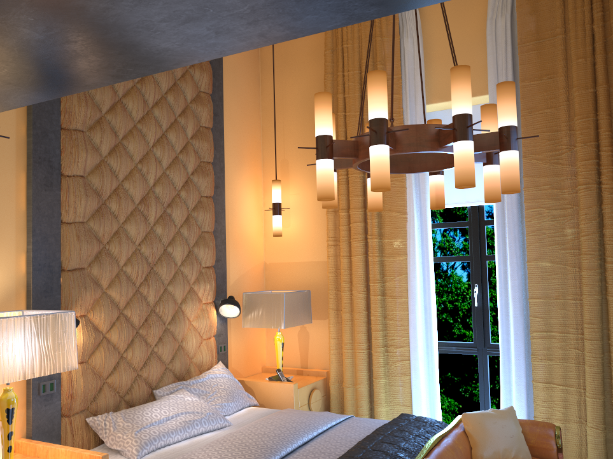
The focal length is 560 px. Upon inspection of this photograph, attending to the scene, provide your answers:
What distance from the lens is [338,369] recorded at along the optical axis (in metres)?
4.95

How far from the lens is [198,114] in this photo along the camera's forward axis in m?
4.65

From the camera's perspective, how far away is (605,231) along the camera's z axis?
400cm

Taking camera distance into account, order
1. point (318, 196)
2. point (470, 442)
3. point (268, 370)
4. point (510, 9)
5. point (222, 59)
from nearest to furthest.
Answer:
point (318, 196) < point (470, 442) < point (510, 9) < point (222, 59) < point (268, 370)

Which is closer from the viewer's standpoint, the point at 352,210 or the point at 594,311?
the point at 594,311

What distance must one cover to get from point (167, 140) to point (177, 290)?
1148mm

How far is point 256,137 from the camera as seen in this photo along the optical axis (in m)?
5.57

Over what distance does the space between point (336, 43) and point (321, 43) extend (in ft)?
1.00

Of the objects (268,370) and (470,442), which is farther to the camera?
(268,370)

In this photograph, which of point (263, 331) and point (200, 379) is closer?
point (200, 379)

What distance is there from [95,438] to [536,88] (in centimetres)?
398

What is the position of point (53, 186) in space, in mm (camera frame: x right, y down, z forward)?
(-1533, -260, 3406)

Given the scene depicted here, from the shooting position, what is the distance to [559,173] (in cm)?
422

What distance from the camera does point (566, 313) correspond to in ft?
13.6

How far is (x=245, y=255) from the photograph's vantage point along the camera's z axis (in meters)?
5.28

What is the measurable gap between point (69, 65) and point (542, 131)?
12.4ft

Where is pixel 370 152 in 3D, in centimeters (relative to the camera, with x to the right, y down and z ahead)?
(28, -34, 251)

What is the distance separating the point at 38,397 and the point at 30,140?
1495 mm

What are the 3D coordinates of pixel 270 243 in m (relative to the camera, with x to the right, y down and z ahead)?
(-0.36, 0.14, 5.55)

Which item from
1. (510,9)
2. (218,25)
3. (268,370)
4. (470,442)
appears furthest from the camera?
(268,370)

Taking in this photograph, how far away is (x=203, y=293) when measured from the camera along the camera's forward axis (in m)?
4.56

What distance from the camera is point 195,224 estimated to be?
4.52 metres

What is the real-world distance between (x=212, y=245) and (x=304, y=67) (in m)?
2.02
